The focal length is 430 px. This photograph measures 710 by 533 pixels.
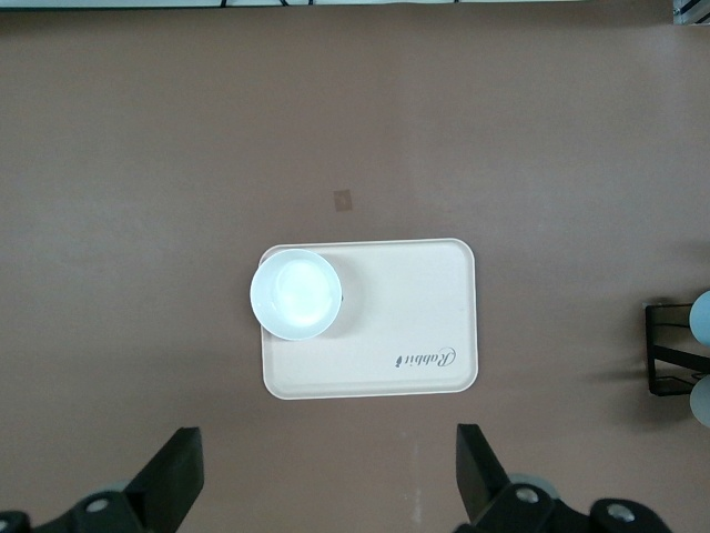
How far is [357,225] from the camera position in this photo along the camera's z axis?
61.5cm

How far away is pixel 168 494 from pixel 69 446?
2.086 feet

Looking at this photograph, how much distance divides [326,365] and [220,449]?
0.639 feet

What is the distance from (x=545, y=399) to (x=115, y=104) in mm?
750

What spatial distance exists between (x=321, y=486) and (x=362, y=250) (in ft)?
1.13

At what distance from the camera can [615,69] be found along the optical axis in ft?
2.02

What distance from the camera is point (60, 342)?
0.61 m

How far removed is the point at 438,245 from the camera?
0.61 m

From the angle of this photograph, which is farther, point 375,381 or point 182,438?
point 375,381

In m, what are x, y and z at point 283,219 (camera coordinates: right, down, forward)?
(-0.107, -0.074, 0.614)

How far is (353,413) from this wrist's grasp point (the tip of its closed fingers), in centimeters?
47.4

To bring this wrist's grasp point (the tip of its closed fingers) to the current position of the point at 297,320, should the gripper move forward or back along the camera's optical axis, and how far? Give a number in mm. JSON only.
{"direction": "forward", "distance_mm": 434}

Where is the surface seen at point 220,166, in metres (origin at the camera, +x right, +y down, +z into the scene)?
(-0.198, -0.151, 0.613)

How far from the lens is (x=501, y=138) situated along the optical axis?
2.022 feet

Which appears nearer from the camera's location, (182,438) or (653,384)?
(182,438)

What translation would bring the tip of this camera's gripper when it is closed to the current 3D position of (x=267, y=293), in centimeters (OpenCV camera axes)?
(-11.4, -3.2, 42.5)

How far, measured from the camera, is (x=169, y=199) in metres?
0.61

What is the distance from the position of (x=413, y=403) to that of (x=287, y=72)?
50.7cm

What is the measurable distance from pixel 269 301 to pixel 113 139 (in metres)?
0.33

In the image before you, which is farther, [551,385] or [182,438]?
[551,385]

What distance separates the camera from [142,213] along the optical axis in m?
0.61

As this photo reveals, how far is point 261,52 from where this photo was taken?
61.3 centimetres

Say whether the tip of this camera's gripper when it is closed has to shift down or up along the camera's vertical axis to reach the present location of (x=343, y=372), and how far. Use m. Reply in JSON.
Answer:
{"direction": "down", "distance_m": 0.082}

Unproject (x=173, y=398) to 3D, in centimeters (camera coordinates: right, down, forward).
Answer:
(-26.5, 18.2, 61.4)

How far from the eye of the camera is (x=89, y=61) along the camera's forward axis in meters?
0.61
